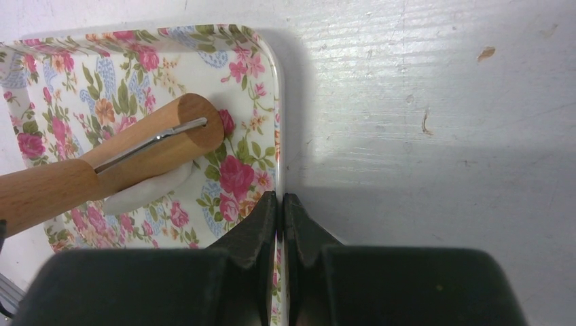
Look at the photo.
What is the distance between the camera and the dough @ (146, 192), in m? 0.16
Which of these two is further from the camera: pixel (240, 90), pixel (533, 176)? pixel (240, 90)
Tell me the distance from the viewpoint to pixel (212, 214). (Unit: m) 0.18
